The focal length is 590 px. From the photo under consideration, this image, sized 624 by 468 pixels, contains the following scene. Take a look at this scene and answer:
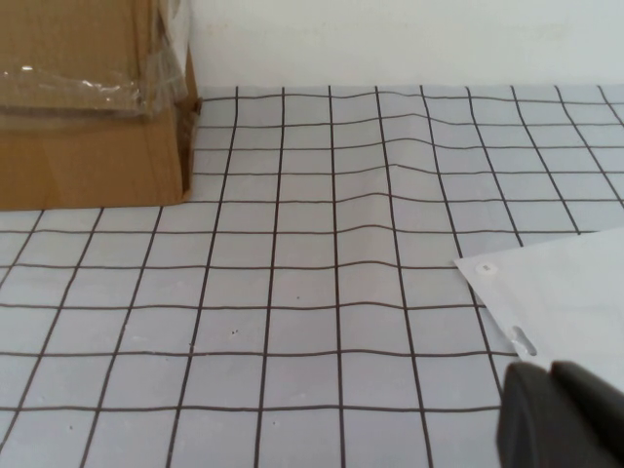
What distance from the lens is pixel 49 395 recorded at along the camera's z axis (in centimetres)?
36.7

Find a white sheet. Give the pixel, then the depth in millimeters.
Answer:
(565, 292), 437 millimeters

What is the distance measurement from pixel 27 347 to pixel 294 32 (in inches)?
15.33

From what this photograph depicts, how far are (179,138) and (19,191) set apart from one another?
135mm

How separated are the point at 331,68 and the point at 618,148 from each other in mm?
296

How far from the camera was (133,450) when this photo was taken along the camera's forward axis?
1.120ft

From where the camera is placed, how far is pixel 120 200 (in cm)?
49.4

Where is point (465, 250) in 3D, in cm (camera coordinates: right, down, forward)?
(12.3, 0.3, 46.8)

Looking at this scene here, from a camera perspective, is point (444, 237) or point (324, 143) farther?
point (324, 143)

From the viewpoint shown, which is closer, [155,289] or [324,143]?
[155,289]

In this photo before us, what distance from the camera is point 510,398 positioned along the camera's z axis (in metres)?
0.111

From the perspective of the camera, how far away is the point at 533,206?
1.673 ft

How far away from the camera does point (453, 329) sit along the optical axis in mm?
409

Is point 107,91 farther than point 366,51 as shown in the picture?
No

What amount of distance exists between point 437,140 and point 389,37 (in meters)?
0.123

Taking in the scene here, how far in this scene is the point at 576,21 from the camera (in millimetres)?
610

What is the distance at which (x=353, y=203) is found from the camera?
0.509 metres

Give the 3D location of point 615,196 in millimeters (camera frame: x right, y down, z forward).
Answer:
(267, -44, 521)
